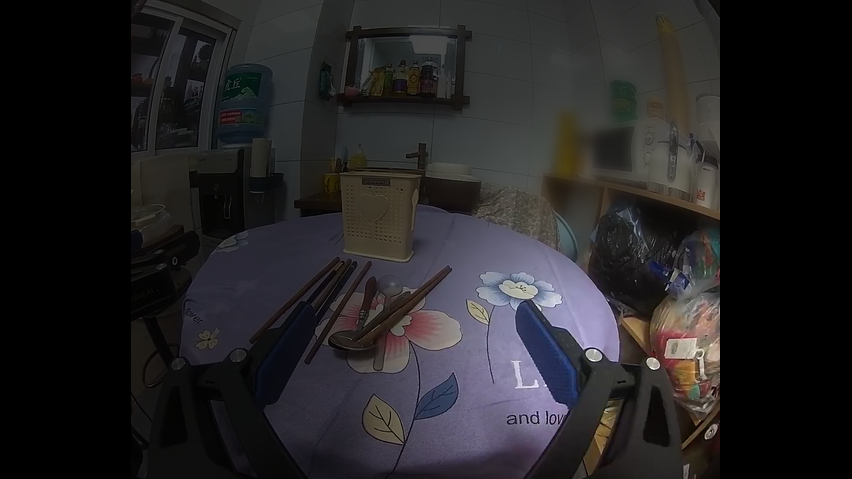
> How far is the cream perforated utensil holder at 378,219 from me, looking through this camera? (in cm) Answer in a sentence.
The scene depth at the cream perforated utensil holder at 378,219 is 43.2 centimeters.
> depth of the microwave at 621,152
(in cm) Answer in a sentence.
From the viewpoint of this photo, the microwave at 621,152 is 72.9 centimeters away.
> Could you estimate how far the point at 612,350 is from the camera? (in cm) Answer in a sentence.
Along the camera's viewing axis, the point at 612,350 is 22.4 centimeters out.
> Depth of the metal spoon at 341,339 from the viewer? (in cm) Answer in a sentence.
From the viewpoint of this photo, the metal spoon at 341,339 is 22.3 centimeters away.
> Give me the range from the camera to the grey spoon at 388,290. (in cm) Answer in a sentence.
Measured from the camera, the grey spoon at 388,290 is 32.8 centimeters away.
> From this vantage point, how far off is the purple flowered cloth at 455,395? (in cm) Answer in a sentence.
From where the picture was taken, the purple flowered cloth at 455,395 is about 18.1 centimeters away.
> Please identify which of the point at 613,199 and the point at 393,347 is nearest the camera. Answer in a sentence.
Of the point at 613,199 and the point at 393,347, the camera is closer to the point at 393,347.
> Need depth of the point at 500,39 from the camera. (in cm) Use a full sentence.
The distance between the camera and the point at 500,39 comes out to 111.3 centimeters.
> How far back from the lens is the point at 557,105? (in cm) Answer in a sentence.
Along the camera's viewing axis, the point at 557,105 is 121.7 centimeters out.
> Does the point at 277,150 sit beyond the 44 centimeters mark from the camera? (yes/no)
Yes.
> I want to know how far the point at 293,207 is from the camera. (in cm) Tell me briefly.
The point at 293,207 sits 108.7 centimeters from the camera.
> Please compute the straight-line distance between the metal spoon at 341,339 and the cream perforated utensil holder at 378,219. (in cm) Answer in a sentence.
The distance of the metal spoon at 341,339 from the cream perforated utensil holder at 378,219 is about 24.8 centimeters.
